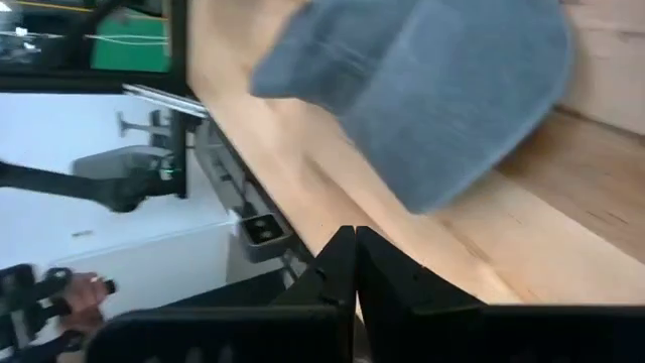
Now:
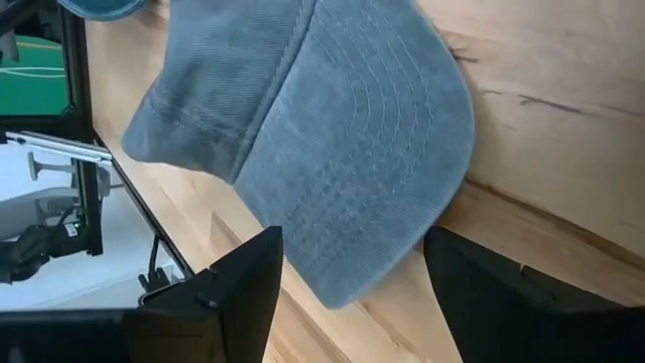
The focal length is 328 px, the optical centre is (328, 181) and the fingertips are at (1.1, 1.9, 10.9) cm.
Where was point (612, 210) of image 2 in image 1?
out of view
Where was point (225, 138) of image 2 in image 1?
[353, 69]
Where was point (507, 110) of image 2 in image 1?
[605, 44]
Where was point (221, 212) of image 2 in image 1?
[313, 150]
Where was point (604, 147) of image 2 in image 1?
out of view
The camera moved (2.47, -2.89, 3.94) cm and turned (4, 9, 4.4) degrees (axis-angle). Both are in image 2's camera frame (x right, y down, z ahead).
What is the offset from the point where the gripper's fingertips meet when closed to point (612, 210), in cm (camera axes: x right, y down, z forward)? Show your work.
Match in image 1: out of view, so can't triangulate
Depth by eye ~ 9.5 cm
Right of the camera ~ 8.4 cm
Down from the camera ~ 0.8 cm
Offset = (right, down, depth) - fingertips = (8.4, 0.8, 9.5) - (1.1, 1.9, 10.9) = (7.3, -1.1, -1.4) cm
Would closing now pinch that exact spot? no
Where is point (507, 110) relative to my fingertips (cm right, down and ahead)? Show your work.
Match in image 1: (605, 44)
Lens distortion: small
With the camera's turn undone = (605, 44) rotated by (-4, -9, -4.4) degrees = (512, 67)
Shift in y = 67 - 110 = -43 px
Pixels from centre = 67 - 181 = -114 px
Depth = (focal length * move down - pixels from centre * move ahead) / shift = (328 * (-2.89) - (-114) * 3.94) / (-43) = (-947.92 - (-449.16)) / (-43) = -498.76 / (-43) = 11.6 cm
Right of the camera = (x - centre x) * depth / focal length = (507 - 328) * 11.6 / 328 = 6.3 cm
Down from the camera = (y - centre y) * depth / focal length = (110 - 181) * 11.6 / 328 = -2.5 cm
Offset = (right, down, depth) - fingertips = (6.3, -2.5, 11.6) - (1.1, 1.9, 10.9) = (5.2, -4.4, 0.7) cm
Would closing now pinch that exact spot? no
